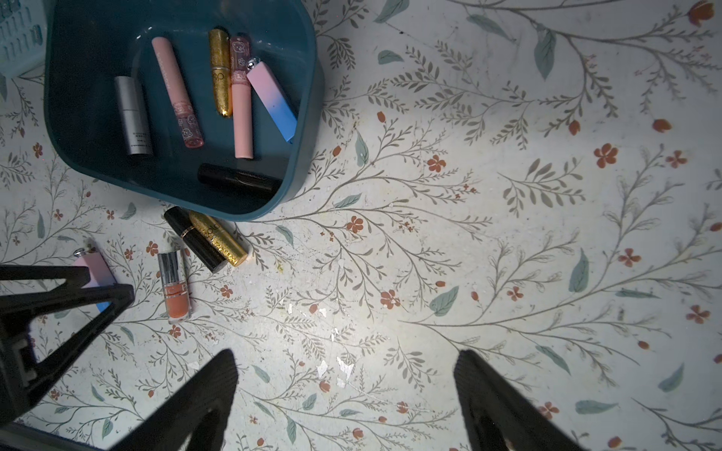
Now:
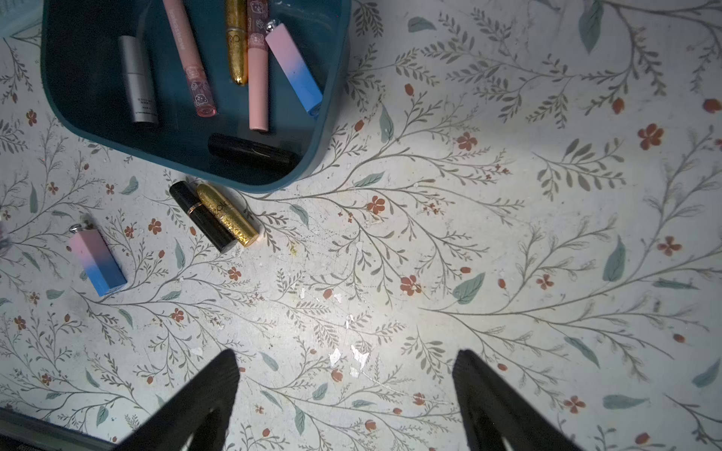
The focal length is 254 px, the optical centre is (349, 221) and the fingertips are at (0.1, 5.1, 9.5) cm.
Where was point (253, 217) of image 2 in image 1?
[242, 238]
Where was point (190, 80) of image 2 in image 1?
[178, 115]
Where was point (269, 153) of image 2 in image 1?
[253, 181]
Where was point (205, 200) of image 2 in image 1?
[196, 224]
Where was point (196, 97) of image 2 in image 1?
[184, 131]
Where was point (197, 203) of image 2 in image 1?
[189, 227]
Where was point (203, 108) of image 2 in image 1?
[191, 140]
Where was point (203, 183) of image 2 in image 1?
[193, 210]
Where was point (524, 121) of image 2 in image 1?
[488, 144]
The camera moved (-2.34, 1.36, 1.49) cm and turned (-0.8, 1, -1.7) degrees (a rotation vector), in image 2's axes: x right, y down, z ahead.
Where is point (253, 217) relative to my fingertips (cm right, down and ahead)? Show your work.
Match in image 1: (242, 238)
Lens distortion: small
With the camera's turn undone = (242, 238) rotated by (0.8, -1, 1.7) degrees = (236, 231)
Parallax in x = 236 - 253 = -17 px
Pixels from centre = 236 - 349 = -113 px
Depth = (focal length * move right - pixels from centre * move ahead) / parallax = (254 * (-2.34) - (-113) * 1.49) / (-17) = (-594.36 - (-168.37)) / (-17) = -425.99 / (-17) = 25.1 cm
Right of the camera = (x - centre x) * depth / focal length = (253 - 349) * 25.1 / 254 = -9.5 cm
Down from the camera = (y - centre y) * depth / focal length = (217 - 221) * 25.1 / 254 = -0.4 cm
Offset = (right, down, depth) - fingertips = (-9.5, -0.4, 25.1) - (0.1, 5.1, 9.5) = (-9.6, -5.5, 15.6) cm
Would closing now pinch that exact spot? no
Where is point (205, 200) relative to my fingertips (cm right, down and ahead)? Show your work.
Match in image 1: (196, 224)
Lens distortion: small, but non-square pixels can throw off triangulation
Depth by eye: about 24.3 cm
Right of the camera: about -13.9 cm
Down from the camera: about -1.9 cm
Offset = (right, down, depth) - fingertips = (-13.9, -1.9, 24.3) - (0.1, 5.1, 9.5) = (-14.0, -7.0, 14.8) cm
Would closing now pinch that exact spot? no
